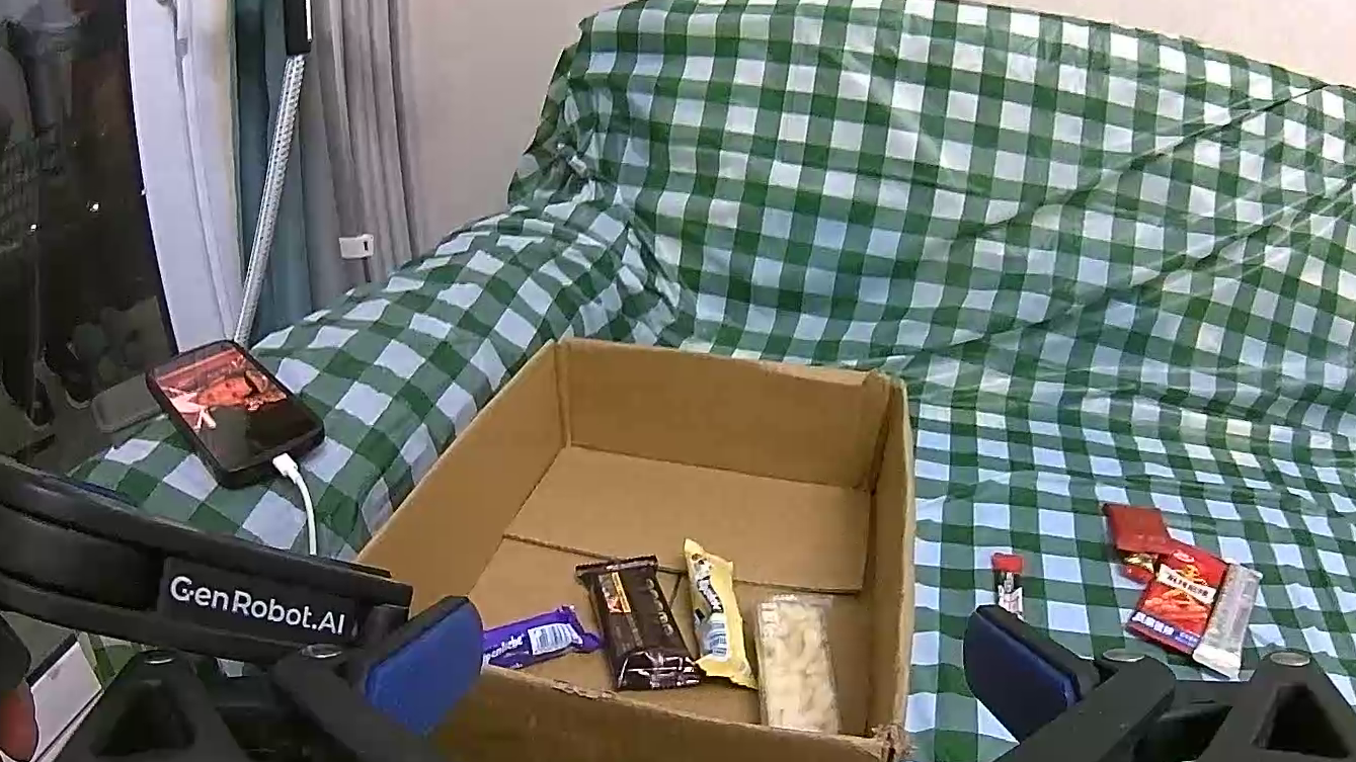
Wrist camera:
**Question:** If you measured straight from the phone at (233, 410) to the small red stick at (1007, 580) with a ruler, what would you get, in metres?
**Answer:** 0.556 metres

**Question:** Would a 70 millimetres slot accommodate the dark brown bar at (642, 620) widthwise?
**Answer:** Yes.

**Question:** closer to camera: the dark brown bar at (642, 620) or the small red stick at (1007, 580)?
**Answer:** Should be the dark brown bar.

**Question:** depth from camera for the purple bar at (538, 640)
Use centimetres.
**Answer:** Looks like 42.1 centimetres.

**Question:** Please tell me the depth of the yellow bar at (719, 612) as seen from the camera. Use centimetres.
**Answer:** About 44.4 centimetres from the camera.

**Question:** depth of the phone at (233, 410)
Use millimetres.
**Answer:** Roughly 398 millimetres.

